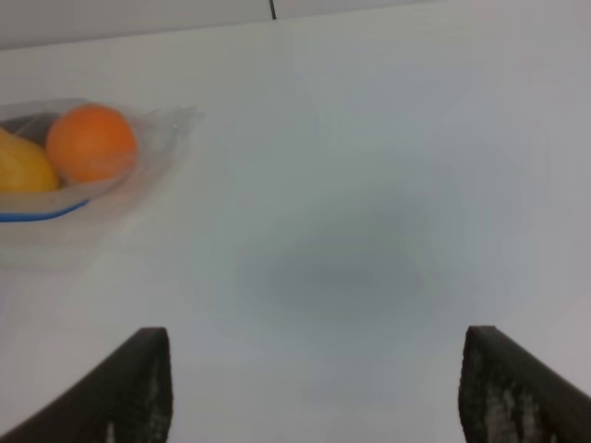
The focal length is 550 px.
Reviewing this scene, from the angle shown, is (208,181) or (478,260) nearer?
(478,260)

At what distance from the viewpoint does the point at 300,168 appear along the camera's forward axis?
515mm

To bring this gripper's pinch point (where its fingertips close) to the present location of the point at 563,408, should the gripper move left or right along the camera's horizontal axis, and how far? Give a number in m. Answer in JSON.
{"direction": "right", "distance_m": 0.036}

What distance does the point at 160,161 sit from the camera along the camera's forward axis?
0.551 metres

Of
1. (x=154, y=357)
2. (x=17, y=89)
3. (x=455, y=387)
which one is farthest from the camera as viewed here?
(x=17, y=89)

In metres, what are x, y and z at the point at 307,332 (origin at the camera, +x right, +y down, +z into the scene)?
(0.010, 0.079, 0.409)

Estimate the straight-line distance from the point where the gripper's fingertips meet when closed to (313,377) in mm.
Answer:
277

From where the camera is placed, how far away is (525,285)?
404 millimetres

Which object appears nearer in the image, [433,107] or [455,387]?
[455,387]

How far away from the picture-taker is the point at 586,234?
423mm

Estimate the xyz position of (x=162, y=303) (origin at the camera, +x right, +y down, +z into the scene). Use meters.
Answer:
(-0.106, 0.062, 0.447)

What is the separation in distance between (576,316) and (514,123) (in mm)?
197

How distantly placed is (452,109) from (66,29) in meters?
0.485

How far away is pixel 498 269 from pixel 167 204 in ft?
0.953

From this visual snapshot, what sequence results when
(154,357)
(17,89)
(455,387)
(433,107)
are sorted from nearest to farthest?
(154,357)
(455,387)
(433,107)
(17,89)

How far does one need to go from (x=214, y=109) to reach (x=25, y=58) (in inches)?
11.65

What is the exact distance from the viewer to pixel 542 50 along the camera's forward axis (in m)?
0.563

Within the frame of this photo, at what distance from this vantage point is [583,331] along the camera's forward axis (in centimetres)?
37.7

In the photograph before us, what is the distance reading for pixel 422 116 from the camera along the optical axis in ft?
1.743

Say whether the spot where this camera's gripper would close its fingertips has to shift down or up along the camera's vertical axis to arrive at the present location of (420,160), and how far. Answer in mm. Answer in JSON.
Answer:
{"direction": "up", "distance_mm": 89}

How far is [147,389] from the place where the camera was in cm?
10.5

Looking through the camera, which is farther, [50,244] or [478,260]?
[50,244]

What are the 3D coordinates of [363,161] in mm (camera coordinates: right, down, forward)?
(63, -59, 508)

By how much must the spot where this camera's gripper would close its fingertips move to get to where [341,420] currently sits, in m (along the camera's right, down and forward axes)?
(0.026, 0.097, 0.245)

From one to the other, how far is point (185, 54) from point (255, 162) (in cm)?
21.3

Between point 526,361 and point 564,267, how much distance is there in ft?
1.138

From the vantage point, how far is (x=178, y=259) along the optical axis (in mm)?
472
